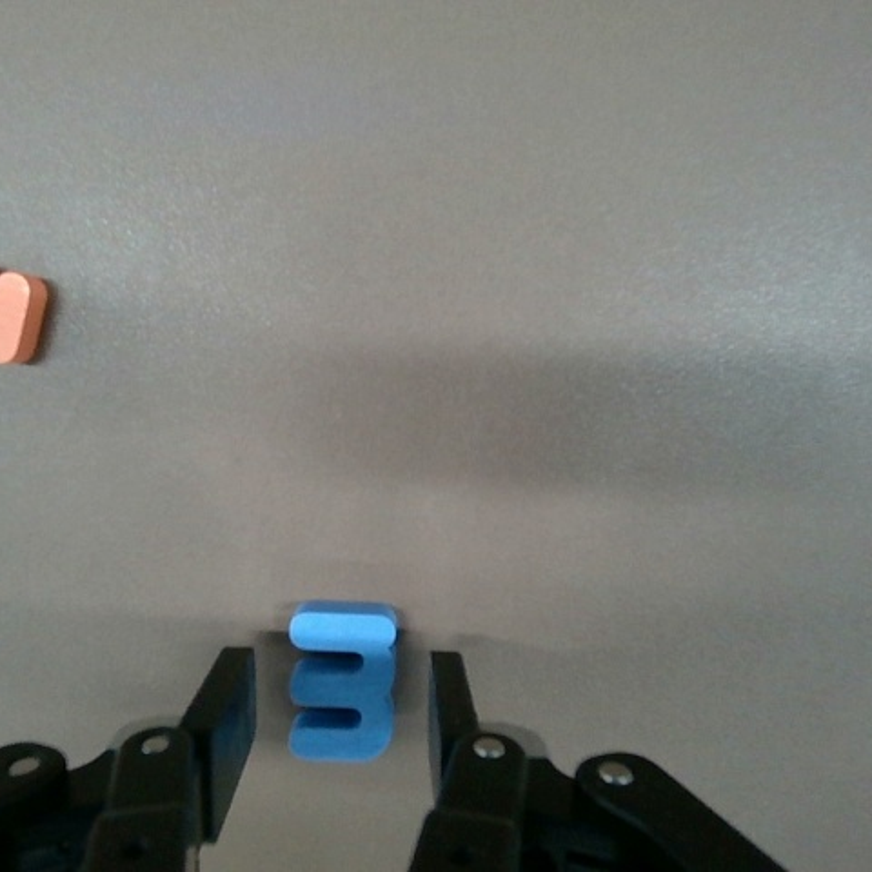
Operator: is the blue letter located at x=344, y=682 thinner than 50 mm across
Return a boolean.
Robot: true
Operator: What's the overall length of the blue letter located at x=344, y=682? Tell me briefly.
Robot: It comes to about 38 mm.
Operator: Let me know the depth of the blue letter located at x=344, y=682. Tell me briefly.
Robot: That's 161 mm.
